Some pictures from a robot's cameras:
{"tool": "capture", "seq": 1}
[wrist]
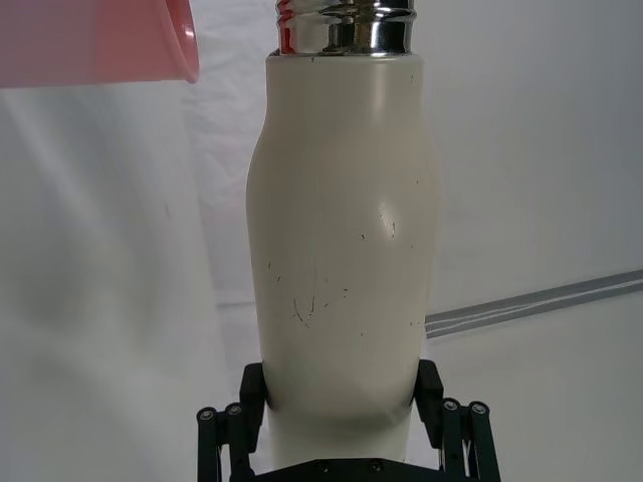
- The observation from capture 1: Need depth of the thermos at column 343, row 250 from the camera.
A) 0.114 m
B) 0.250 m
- A)
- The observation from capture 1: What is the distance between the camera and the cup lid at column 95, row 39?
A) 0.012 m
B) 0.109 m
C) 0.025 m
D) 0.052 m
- B)
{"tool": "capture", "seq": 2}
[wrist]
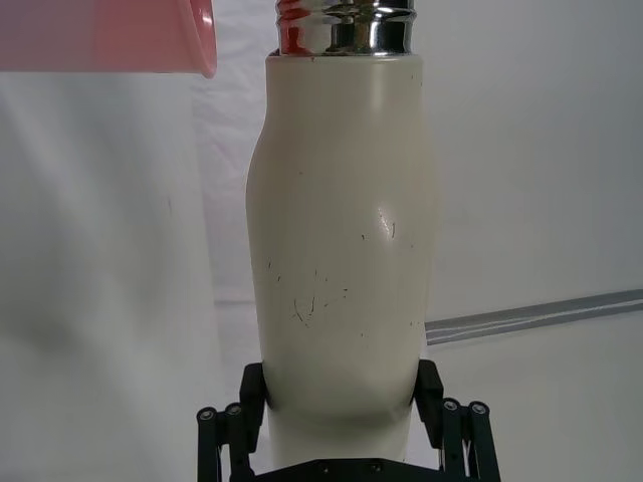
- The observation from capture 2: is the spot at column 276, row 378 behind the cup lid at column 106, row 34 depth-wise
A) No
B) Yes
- B)
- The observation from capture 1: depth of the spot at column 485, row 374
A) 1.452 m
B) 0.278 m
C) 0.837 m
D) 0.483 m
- C)
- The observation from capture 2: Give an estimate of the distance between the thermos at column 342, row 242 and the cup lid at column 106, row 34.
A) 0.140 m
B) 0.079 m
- B)
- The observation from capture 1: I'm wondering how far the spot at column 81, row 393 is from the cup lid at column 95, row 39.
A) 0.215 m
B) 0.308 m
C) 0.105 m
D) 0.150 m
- D)
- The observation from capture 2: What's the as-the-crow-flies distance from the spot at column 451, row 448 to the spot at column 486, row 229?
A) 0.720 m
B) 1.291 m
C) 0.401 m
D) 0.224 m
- A)
